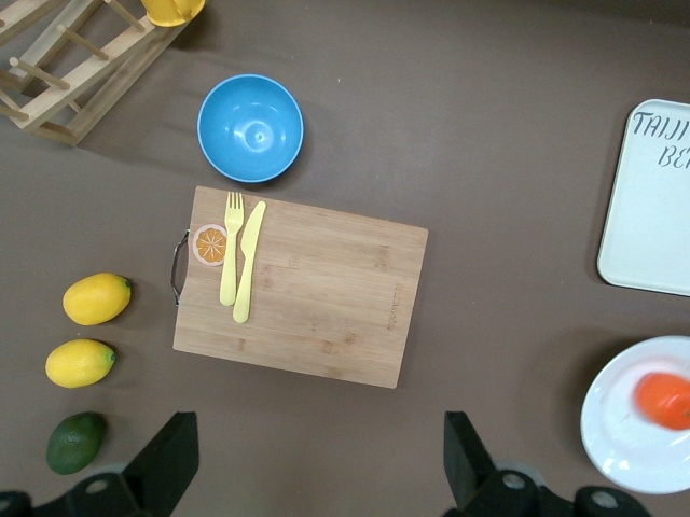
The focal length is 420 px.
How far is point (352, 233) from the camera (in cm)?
58.6
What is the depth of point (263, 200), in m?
0.578
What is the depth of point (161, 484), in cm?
12.2
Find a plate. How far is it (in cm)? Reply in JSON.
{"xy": [640, 455], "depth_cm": 63.6}
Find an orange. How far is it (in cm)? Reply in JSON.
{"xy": [209, 241], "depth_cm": 58.1}
